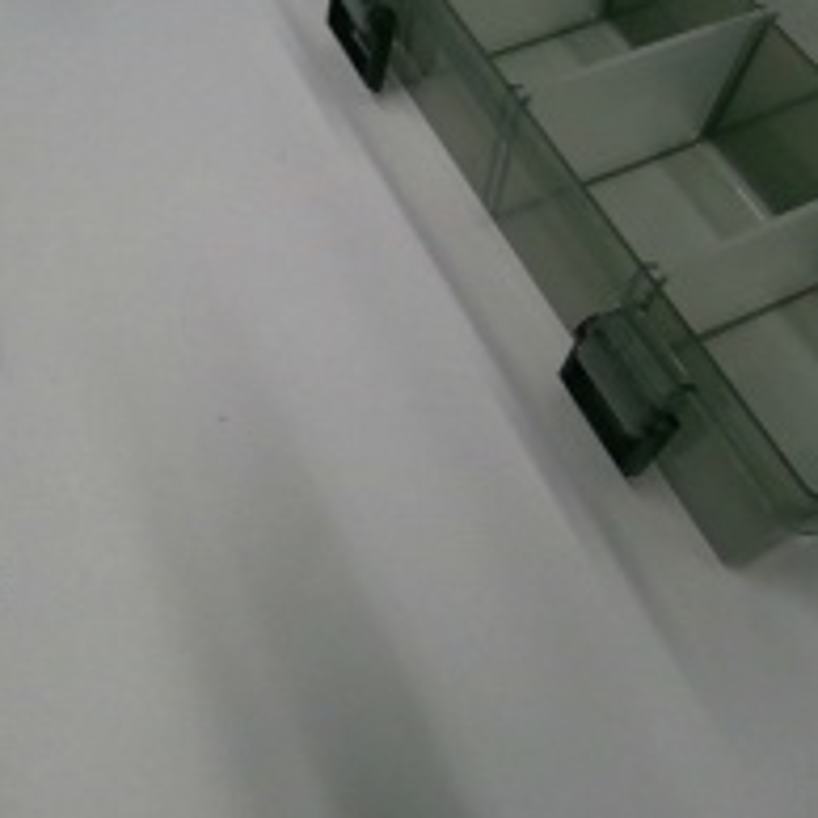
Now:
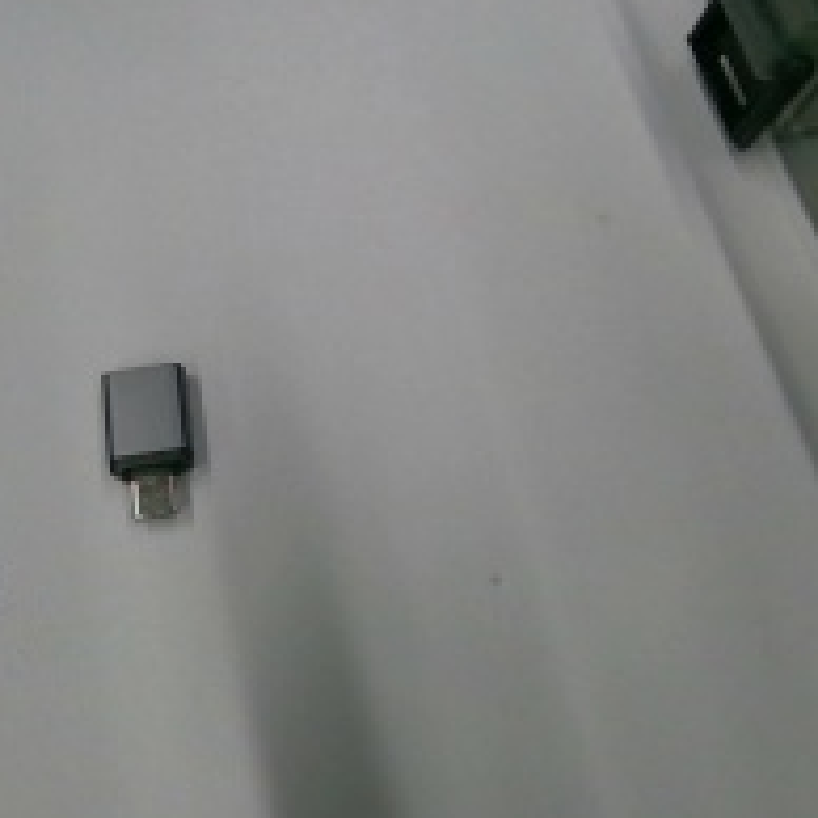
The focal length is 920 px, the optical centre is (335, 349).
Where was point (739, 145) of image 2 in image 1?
[375, 89]
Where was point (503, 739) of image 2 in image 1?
[238, 529]
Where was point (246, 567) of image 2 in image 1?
[23, 445]
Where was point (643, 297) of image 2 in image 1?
[317, 206]
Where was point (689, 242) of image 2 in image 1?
[349, 163]
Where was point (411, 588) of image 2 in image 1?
[156, 436]
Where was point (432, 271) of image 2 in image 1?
[154, 214]
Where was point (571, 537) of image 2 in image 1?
[277, 379]
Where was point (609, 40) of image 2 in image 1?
[277, 36]
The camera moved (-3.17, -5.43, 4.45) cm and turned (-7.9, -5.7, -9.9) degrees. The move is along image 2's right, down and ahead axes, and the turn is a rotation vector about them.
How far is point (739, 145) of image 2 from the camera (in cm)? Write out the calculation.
Match in image 1: (375, 89)
Lens distortion: small
Corrected for the turn = (375, 89) rotated by (7.9, 5.7, 9.9) degrees = (530, -38)
Shift in x = 530 - 739 = -209 px
Pixels from centre = 530 - 335 = 195 px
Depth = (focal length × move right - pixels from centre × move ahead) / shift = (920 × (-3.17) - 195 × 4.45) / (-209) = (-2916.4 - 867.75) / (-209) = -3784.15 / (-209) = 18.1 cm
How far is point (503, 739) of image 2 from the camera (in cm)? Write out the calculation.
Match in image 1: (238, 529)
Lens distortion: small
Corrected for the turn = (238, 529) rotated by (7.9, 5.7, 9.9) degrees = (312, 389)
Shift in y = 389 - 739 = -350 px
Pixels from centre = 389 - 349 = 40 px
Depth = (focal length × move down - pixels from centre × move ahead) / shift = (920 × (-5.43) - 40 × 4.45) / (-350) = (-4995.6 - 178) / (-350) = -5173.6 / (-350) = 14.8 cm
